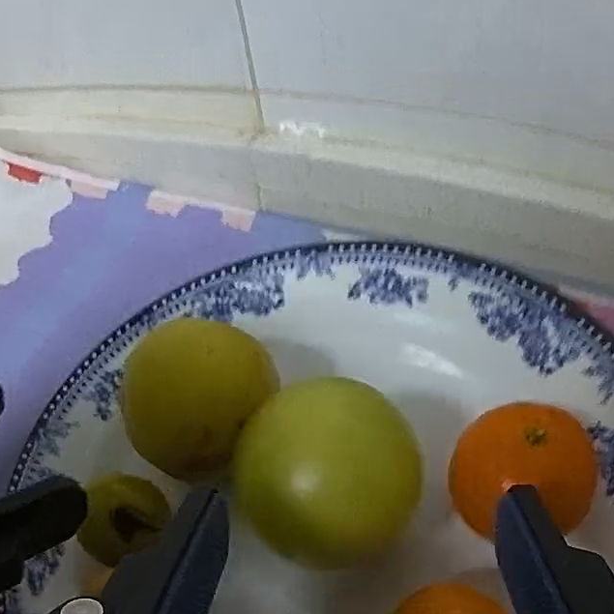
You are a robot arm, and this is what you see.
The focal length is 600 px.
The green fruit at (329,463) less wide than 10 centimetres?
yes
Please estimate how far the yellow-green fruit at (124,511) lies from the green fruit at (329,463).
6.8 centimetres
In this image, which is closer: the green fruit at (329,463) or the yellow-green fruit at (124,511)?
the green fruit
